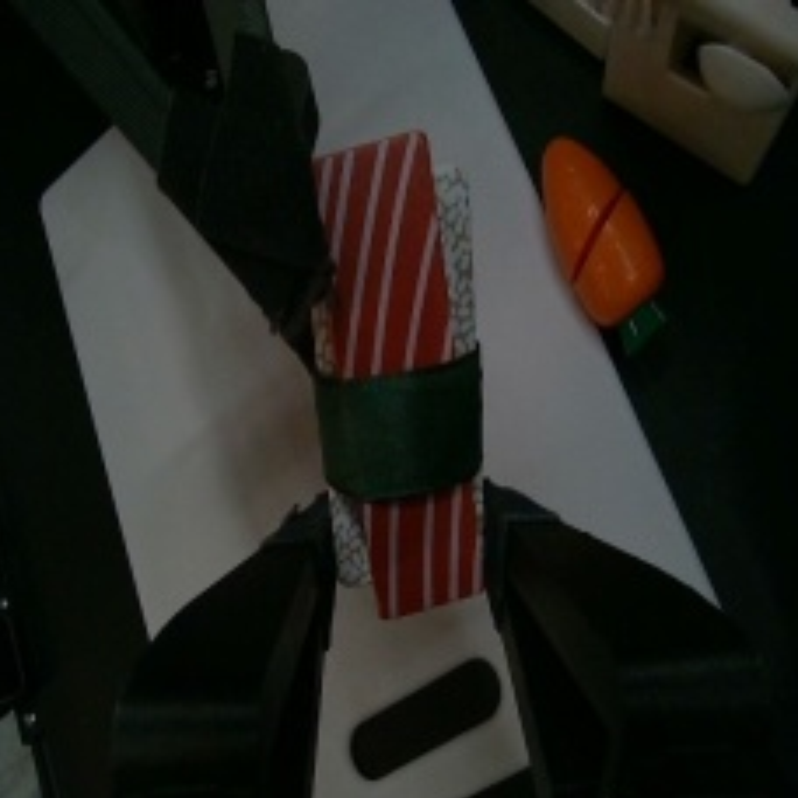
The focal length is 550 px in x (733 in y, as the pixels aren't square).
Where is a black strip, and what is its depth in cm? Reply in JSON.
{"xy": [418, 729], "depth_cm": 28.8}
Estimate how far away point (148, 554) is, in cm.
34.5
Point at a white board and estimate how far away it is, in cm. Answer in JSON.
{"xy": [190, 421], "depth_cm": 34.4}
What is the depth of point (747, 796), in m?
0.07
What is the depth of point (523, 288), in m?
0.29
